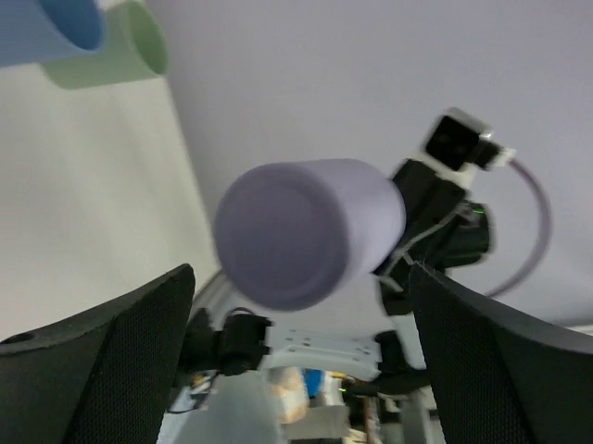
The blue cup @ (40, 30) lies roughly 12.2 inches from the fingertips.
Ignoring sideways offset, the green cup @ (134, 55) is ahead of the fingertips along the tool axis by 12.6 inches.
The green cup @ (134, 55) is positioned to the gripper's left.
